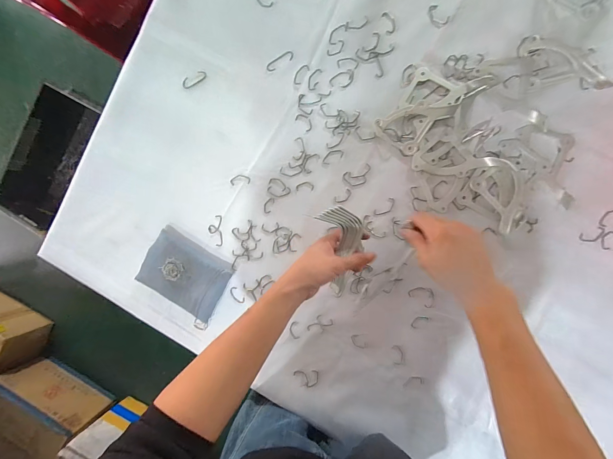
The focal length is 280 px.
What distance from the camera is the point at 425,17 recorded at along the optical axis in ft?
1.611

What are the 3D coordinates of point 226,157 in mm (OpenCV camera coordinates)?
(-156, -140, 546)

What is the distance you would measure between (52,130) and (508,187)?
42.24 inches

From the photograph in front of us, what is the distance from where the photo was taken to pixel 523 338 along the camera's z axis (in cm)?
27.0

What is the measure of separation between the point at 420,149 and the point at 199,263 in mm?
455

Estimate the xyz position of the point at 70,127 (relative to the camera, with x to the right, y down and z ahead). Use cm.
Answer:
(-66.1, -28.6, 78.3)

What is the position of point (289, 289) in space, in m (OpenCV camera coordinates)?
(-0.020, 0.070, 0.329)

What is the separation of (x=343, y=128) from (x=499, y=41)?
0.297 metres

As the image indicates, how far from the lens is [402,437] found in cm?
51.5

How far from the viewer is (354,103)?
51.0 cm

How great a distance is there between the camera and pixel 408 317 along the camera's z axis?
0.505 metres

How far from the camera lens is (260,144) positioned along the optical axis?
53.8 cm

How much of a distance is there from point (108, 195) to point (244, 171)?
0.968ft

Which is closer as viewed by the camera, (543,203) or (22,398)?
(543,203)

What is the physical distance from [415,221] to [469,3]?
16.72 inches

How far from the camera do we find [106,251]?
582mm

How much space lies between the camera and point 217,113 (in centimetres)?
55.1

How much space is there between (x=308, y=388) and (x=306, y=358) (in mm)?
57

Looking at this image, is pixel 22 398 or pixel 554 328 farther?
pixel 22 398

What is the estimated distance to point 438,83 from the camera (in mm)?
492
